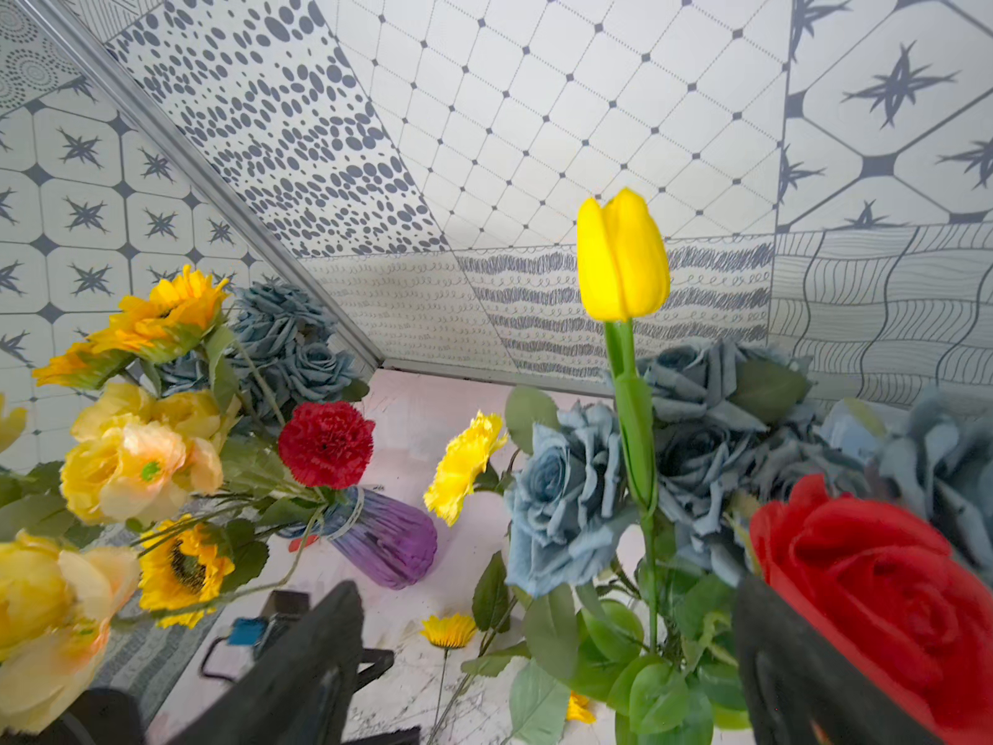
<question>If this image were projected onto a thin screen and watched from behind the screen, would the yellow tulip at pixel (621, 258) appear to the right or left of the yellow carnation at pixel (462, 465)?</question>
<answer>left</answer>
<question>If the arm is centered on the yellow carnation at pixel (462, 465) and needs to be centered on the yellow tulip at pixel (621, 258), does it move left or right in the camera view?</question>
<answer>right</answer>
<question>Turn the image a quarter turn counterclockwise. Which of the yellow tulip at pixel (621, 258) or the red rose at pixel (872, 600) would then be further left?</question>
<answer>the yellow tulip</answer>
<question>A rangefinder aimed at the yellow tulip at pixel (621, 258) accidentally measured the yellow carnation at pixel (462, 465) instead. Is the resulting reading for the yellow tulip at pixel (621, 258) too high or too low?</question>
<answer>too high</answer>
<question>With only the camera's flash lighting them and equally reflective surfaces, which should I tell someone will look dimmer, the yellow carnation at pixel (462, 465) or the yellow tulip at pixel (621, 258)?</question>
<answer>the yellow carnation</answer>
